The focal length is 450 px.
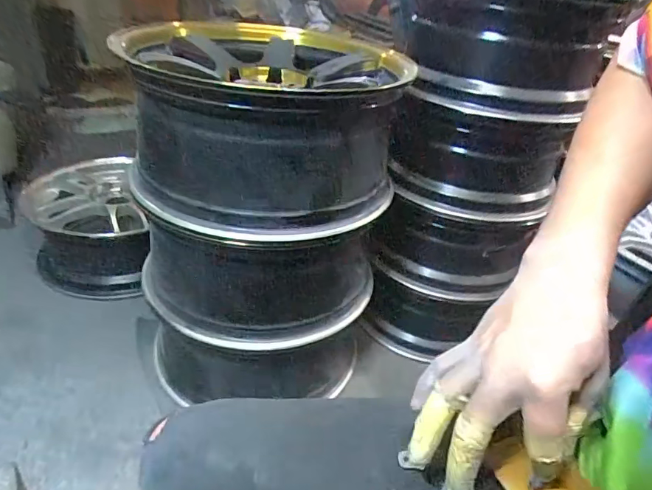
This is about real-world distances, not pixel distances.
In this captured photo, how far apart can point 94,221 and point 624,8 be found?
45.43 inches

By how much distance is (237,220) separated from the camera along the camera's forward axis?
65.2cm

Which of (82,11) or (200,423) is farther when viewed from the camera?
(82,11)

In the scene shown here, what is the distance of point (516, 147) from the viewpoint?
826 millimetres

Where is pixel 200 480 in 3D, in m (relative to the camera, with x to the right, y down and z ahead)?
(-0.097, 0.182, 0.350)

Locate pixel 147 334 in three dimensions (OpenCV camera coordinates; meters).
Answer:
(-0.401, 0.202, 1.015)

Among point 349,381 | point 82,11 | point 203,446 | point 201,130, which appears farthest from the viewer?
point 82,11

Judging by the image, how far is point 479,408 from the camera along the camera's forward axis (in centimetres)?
28.2

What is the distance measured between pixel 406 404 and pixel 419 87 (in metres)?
0.59

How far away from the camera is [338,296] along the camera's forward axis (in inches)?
32.14

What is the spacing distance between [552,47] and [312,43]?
433 mm

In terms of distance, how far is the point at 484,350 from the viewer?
0.987 ft

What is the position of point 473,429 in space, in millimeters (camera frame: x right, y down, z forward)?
(92, 115, 280)

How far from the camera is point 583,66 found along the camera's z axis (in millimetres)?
792

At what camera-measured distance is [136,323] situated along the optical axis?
103.4cm

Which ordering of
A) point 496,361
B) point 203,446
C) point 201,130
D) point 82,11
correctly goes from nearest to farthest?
point 496,361 → point 203,446 → point 201,130 → point 82,11

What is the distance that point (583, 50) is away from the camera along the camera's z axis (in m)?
0.76

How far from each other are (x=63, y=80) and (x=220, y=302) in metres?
1.66

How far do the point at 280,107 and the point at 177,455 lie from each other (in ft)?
1.32

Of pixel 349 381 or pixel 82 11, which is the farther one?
pixel 82 11

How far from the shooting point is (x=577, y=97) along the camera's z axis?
2.581 ft

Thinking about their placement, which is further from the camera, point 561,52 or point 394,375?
point 394,375

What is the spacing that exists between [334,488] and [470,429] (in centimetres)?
11.8
